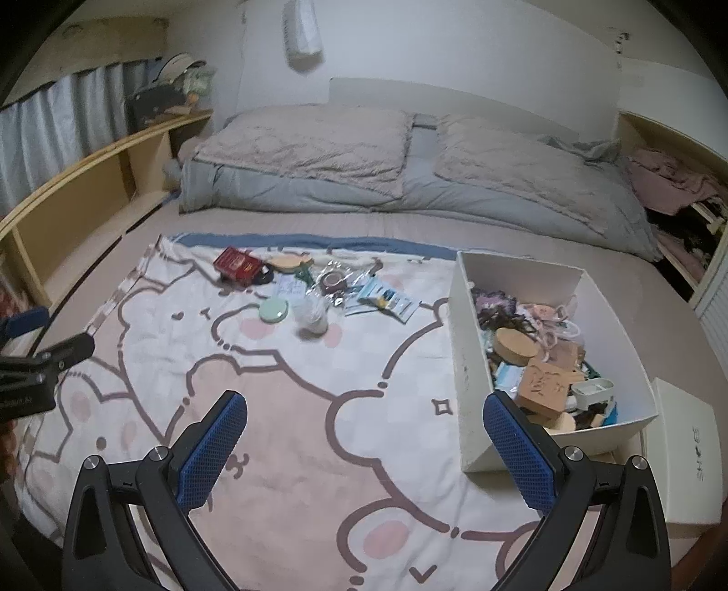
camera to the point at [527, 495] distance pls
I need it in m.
0.064 m

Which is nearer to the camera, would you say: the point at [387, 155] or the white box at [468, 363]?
the white box at [468, 363]

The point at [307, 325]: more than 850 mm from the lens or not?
no

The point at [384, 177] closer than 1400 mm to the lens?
yes

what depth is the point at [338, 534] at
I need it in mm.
221 mm

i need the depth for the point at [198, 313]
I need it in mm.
445 mm

